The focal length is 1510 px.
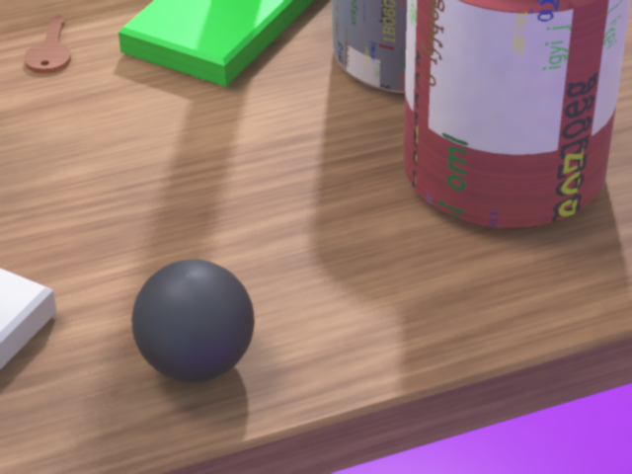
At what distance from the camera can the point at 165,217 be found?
0.602m

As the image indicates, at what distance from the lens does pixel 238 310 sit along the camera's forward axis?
1.686 ft

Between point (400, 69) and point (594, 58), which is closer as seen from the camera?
point (594, 58)

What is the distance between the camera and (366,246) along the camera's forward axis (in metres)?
0.587

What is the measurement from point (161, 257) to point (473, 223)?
12.2cm

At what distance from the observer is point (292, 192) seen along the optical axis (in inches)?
24.11

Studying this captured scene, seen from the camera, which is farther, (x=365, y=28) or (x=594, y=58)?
(x=365, y=28)

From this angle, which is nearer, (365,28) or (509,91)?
(509,91)

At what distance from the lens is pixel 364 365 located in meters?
0.539

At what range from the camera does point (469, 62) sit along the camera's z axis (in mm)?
540

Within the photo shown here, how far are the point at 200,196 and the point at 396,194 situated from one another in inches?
3.11

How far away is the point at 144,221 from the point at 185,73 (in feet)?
0.330

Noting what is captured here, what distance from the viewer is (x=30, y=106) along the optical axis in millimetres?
659

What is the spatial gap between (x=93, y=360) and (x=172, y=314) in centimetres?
5.2

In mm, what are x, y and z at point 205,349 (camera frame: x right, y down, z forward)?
(-37, 38, 508)

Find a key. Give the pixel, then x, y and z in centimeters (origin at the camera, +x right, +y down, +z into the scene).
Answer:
(48, 51), at (-12.1, -8.4, 68.5)

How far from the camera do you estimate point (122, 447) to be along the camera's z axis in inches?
20.17

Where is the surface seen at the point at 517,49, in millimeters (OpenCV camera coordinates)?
(71, -66, 530)
